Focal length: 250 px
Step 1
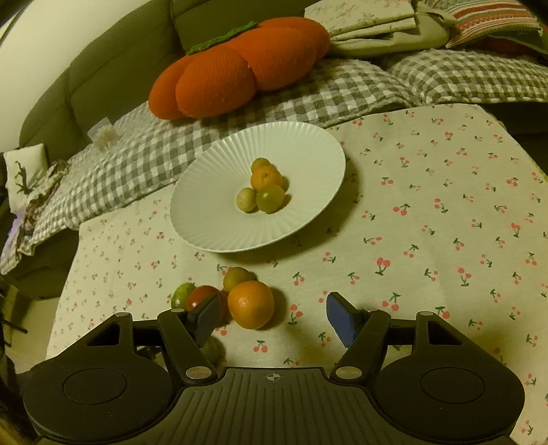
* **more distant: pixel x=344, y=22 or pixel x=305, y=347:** Pixel x=344, y=22
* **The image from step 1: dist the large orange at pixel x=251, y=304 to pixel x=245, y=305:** 0.005 m
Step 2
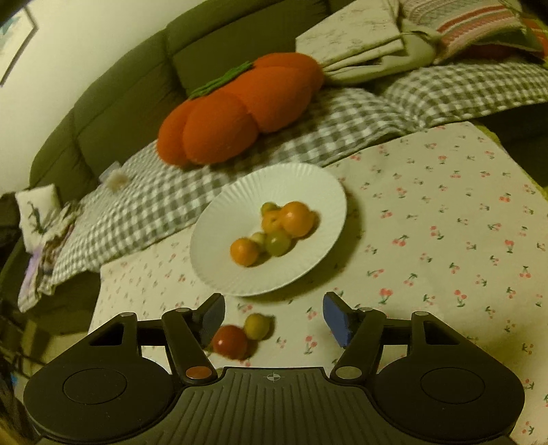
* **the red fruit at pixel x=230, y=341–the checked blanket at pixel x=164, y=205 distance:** 0.316 m
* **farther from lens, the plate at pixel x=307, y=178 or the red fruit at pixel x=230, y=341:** The plate
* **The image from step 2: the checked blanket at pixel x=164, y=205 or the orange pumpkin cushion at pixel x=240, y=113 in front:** The orange pumpkin cushion
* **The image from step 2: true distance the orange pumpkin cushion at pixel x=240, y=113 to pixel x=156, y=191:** 0.239 m
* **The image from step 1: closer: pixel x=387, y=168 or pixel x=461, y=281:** Pixel x=461, y=281
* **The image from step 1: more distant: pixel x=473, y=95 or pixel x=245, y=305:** Pixel x=473, y=95
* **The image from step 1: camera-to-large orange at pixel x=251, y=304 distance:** 0.200 m
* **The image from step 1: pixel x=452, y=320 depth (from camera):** 0.160 m
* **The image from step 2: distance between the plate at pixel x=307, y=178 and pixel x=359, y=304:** 0.186 m
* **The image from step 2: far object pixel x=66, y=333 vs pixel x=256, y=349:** Pixel x=66, y=333
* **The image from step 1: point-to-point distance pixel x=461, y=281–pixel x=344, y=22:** 0.544 m
